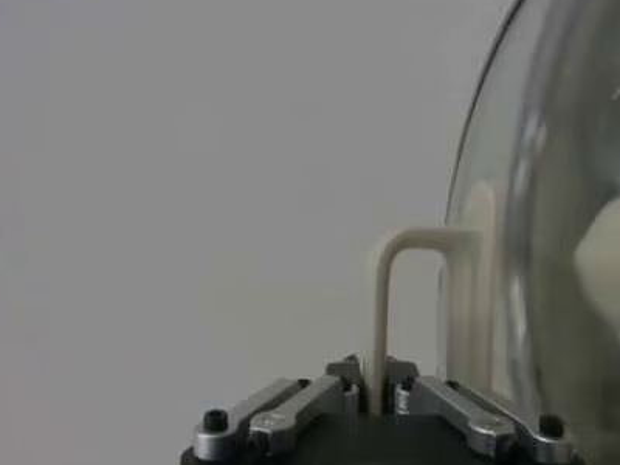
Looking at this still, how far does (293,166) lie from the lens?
21.65 inches

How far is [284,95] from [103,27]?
214 mm

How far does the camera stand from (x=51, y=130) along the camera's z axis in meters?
0.56

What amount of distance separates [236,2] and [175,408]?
0.43m

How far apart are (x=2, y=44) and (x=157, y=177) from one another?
0.751ft

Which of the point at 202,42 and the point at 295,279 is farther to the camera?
the point at 202,42

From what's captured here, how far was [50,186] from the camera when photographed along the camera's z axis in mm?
557

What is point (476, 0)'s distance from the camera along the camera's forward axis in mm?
565

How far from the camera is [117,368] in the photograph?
52.1 cm

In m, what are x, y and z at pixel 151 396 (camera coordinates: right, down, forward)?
(-0.156, 0.162, 0.513)

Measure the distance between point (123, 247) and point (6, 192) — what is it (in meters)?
0.14

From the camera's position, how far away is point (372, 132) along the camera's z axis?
551mm

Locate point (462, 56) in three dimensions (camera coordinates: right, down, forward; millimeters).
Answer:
(168, -193, 555)

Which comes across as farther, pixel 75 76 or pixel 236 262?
pixel 75 76

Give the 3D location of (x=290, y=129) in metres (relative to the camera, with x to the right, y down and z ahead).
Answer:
(-0.020, -0.110, 0.557)

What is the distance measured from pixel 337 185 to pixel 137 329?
25.2 centimetres

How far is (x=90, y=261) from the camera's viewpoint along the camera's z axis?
54.4 cm

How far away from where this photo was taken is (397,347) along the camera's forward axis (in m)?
0.51

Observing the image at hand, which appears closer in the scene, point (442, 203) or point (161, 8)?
point (442, 203)

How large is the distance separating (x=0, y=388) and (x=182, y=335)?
18.7cm

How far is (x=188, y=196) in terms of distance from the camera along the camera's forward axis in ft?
1.80
